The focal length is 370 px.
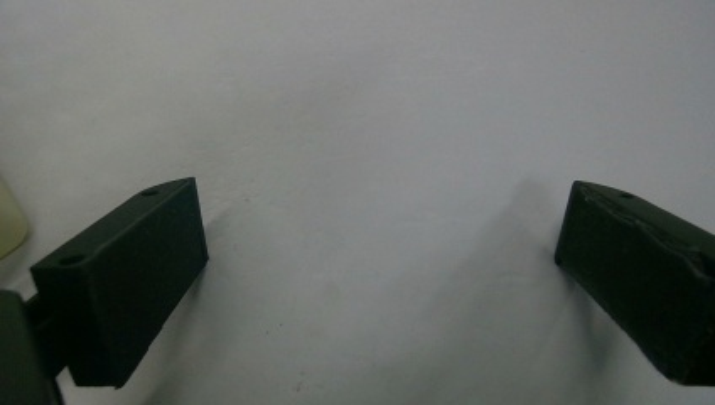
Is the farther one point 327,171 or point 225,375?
point 327,171

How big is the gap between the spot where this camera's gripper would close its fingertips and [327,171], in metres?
0.014

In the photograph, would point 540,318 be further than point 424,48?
No

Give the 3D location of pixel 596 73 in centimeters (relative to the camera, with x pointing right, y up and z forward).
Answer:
(8.4, 4.6, 12.9)

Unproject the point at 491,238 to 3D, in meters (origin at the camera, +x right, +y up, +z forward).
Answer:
(0.037, -0.010, 0.101)

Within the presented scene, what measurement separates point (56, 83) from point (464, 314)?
0.146 meters

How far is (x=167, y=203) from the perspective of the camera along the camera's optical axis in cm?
7.3

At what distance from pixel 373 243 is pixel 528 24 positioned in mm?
107

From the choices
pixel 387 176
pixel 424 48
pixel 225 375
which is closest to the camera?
pixel 225 375

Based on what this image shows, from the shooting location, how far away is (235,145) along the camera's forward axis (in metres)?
0.112

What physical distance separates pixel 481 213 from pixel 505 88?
49 millimetres

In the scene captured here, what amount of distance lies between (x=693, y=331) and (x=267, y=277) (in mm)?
85

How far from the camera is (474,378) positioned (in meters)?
0.086

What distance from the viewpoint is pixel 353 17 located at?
0.136 metres

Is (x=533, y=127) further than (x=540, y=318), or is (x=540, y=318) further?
(x=533, y=127)

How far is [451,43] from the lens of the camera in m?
0.132

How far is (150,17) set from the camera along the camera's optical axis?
13.3 centimetres

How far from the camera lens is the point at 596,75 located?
0.421ft

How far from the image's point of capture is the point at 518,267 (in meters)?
0.098

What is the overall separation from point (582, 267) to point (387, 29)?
0.336 ft

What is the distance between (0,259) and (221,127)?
0.066m

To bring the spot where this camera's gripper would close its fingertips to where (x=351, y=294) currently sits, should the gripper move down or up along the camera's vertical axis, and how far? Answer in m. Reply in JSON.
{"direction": "down", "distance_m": 0.028}

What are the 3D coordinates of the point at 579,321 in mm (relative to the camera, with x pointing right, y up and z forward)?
(56, -30, 92)

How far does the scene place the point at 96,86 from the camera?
120 mm

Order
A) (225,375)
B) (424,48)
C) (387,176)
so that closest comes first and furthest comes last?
(225,375) → (387,176) → (424,48)

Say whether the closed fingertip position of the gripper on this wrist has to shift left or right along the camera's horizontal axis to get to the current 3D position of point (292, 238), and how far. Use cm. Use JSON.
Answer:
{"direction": "left", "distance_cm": 2.2}

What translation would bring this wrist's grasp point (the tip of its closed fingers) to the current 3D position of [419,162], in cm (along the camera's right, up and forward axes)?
(1.4, 0.7, 0.3)
